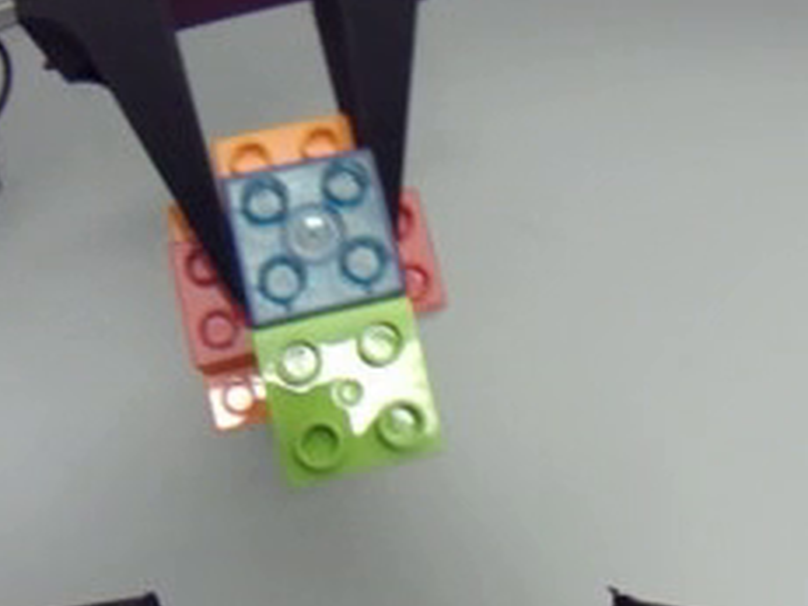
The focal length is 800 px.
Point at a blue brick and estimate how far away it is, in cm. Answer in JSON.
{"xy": [306, 208], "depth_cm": 15.3}
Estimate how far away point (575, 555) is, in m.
0.271
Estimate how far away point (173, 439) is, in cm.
32.4
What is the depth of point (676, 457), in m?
0.293
